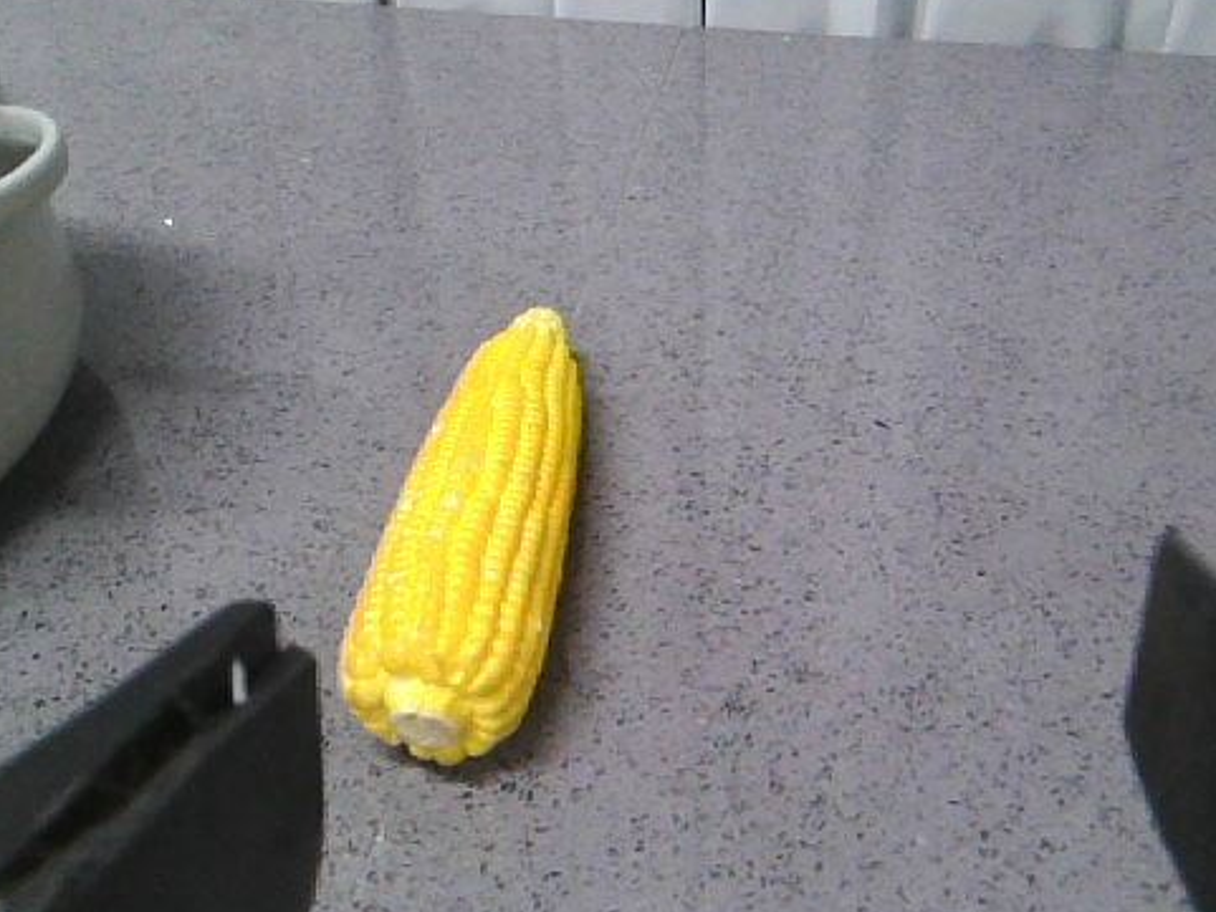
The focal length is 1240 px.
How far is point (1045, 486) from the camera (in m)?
0.42
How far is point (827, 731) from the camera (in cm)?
33.8
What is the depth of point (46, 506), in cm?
40.4
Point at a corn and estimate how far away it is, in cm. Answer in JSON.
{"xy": [443, 645], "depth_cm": 30.4}
